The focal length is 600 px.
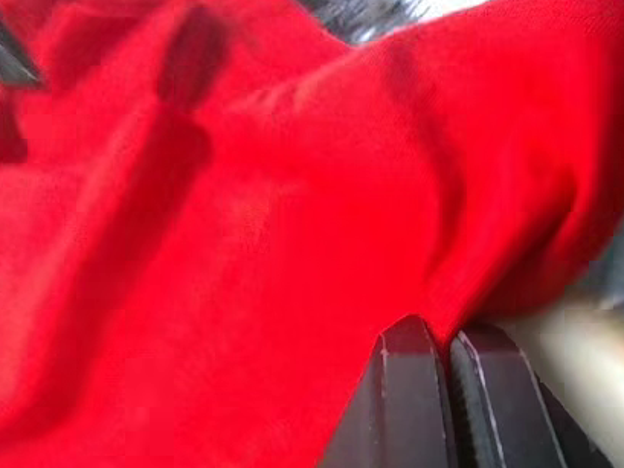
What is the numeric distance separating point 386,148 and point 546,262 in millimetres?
32

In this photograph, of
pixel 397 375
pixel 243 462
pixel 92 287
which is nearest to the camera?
pixel 397 375

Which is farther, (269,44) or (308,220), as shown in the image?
(269,44)

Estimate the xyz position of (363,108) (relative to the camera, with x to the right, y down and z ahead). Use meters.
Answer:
(0.009, -0.021, 0.105)

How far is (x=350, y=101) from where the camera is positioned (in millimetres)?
107

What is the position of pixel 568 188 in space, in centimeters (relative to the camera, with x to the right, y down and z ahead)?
(3.7, -0.7, 8.5)

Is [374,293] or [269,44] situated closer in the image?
[374,293]

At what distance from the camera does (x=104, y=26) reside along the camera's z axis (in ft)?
0.62

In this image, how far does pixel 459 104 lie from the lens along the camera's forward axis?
98 mm

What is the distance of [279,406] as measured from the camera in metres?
0.10

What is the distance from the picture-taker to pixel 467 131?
97mm

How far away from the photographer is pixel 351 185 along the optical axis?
108 millimetres

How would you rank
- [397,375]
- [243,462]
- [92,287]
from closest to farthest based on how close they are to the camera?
[397,375] < [243,462] < [92,287]

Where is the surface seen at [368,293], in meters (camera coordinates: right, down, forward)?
(0.010, 0.011, 0.105)

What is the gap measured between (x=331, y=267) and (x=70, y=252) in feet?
0.23

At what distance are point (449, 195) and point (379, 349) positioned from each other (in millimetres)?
32

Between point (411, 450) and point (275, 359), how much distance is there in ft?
0.17

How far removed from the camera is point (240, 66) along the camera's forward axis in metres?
0.17

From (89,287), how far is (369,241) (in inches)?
2.85

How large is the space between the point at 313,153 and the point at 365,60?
20mm

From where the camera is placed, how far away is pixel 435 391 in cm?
6.9

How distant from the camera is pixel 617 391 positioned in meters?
0.09

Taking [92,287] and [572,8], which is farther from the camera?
[92,287]
